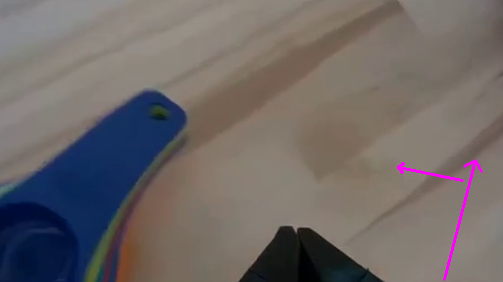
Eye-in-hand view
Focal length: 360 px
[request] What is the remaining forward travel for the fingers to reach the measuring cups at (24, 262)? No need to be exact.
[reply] roughly 4 centimeters
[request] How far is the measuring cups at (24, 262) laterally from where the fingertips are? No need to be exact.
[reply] 12 centimeters to the left
